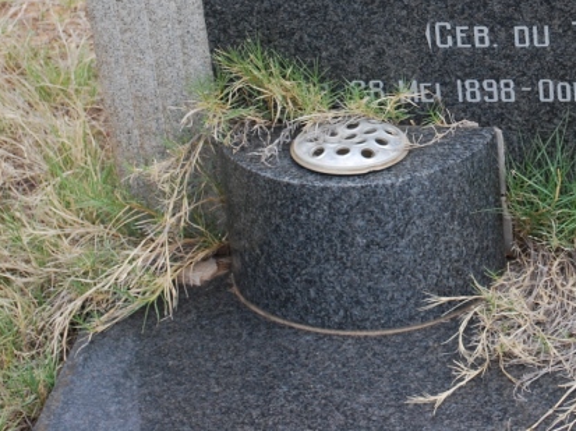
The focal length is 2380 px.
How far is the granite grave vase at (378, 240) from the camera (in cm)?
217.5
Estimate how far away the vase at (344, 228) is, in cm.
217.5
